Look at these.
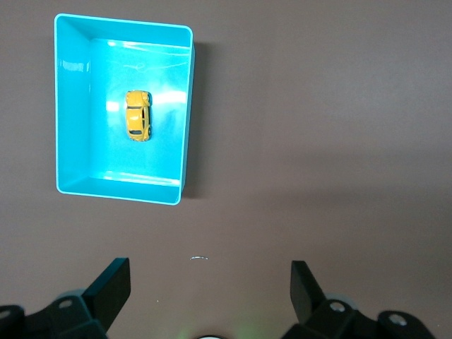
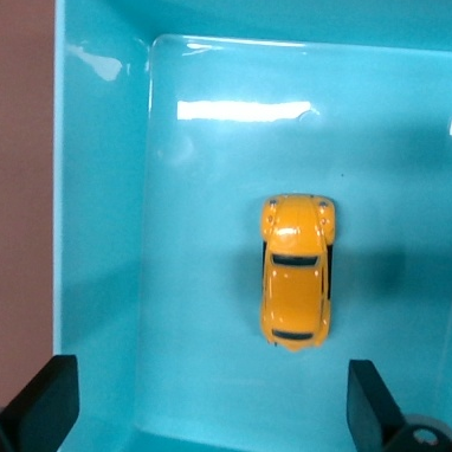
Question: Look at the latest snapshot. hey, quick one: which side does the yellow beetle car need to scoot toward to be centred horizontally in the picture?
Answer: left

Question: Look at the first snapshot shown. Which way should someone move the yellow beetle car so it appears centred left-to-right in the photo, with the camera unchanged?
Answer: right

